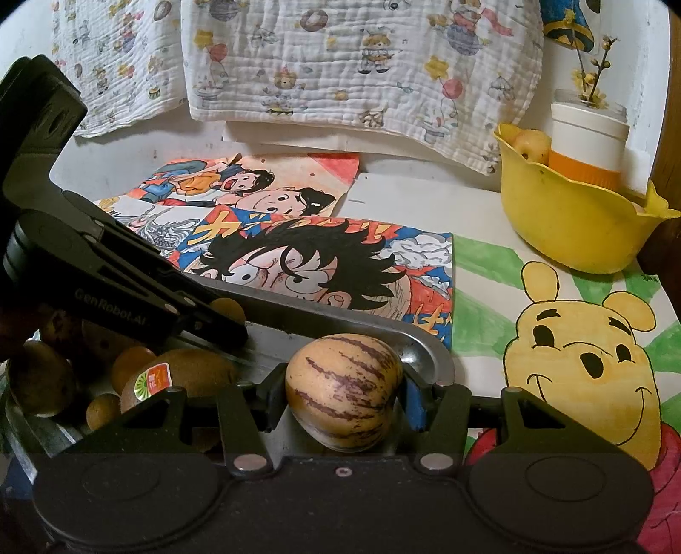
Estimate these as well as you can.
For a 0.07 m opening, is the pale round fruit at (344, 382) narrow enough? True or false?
true

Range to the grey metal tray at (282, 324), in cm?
~20.9 cm

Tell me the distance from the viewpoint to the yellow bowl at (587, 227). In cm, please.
~20.2 cm

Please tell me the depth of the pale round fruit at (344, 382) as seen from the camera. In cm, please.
~11.0 cm

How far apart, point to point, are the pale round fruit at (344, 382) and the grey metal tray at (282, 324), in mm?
~108 mm

